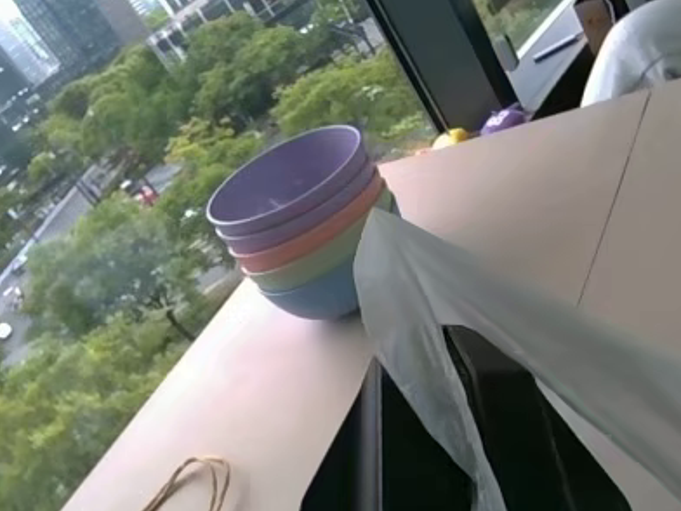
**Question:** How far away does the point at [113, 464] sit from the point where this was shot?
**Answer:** 56.1 centimetres.

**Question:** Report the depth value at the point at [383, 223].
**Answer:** 11.6 centimetres.

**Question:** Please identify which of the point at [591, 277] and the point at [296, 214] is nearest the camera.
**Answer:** The point at [591, 277].

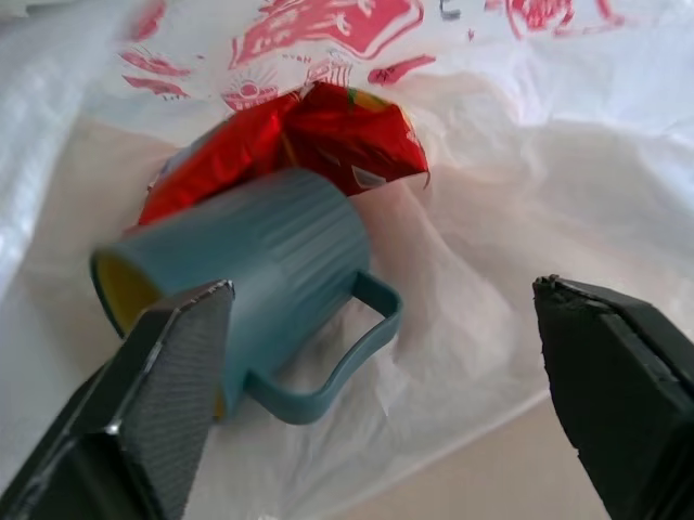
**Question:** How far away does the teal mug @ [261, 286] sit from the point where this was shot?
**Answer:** 16.1 centimetres.

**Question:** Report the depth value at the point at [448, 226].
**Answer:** 23.2 centimetres.

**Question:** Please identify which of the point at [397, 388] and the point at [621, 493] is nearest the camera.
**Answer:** The point at [621, 493].

